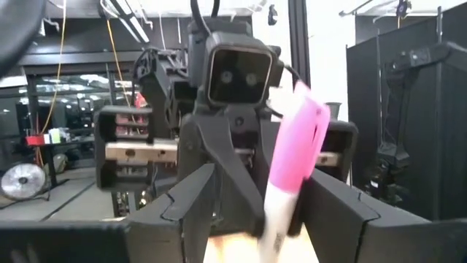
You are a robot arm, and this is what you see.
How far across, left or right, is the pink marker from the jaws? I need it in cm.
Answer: right: 1.4 cm
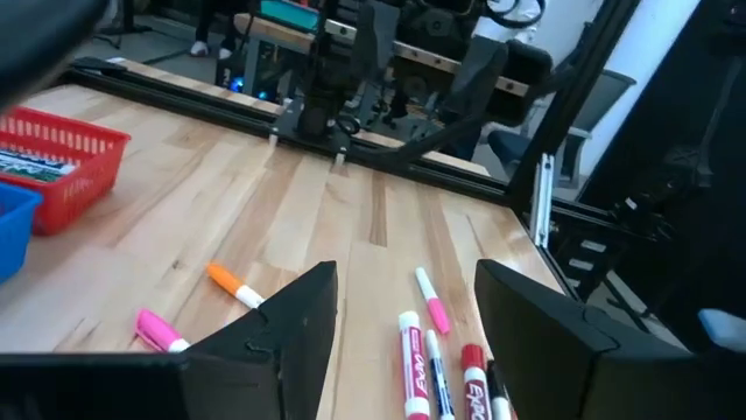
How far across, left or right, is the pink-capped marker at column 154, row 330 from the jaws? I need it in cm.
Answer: left: 15.6 cm
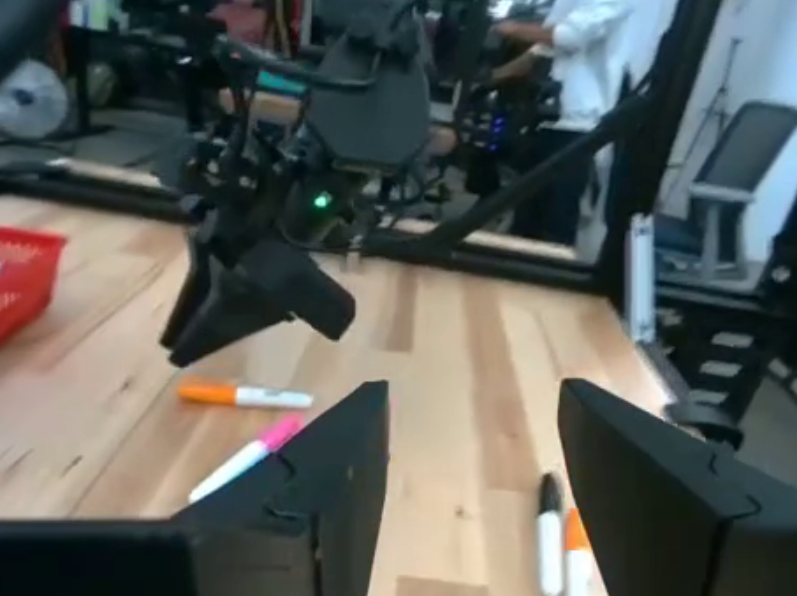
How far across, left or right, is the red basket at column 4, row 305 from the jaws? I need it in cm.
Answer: left: 29.6 cm
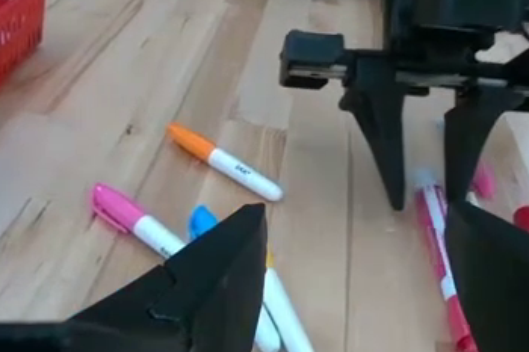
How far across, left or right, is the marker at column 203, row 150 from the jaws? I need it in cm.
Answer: left: 8.0 cm
